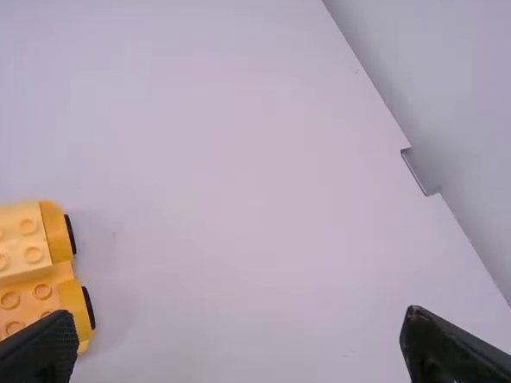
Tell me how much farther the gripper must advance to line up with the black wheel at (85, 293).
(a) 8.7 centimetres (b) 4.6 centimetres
(a)
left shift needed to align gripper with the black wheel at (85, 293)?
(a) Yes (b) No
(a)
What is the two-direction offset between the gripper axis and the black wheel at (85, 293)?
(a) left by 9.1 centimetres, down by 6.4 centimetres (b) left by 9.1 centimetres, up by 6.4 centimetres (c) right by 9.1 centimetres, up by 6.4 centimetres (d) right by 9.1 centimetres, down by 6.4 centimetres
(a)
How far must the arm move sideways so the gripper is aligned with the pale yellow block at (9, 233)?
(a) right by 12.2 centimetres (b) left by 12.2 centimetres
(b)
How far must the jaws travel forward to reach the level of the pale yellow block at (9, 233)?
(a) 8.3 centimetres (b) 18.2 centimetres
(a)
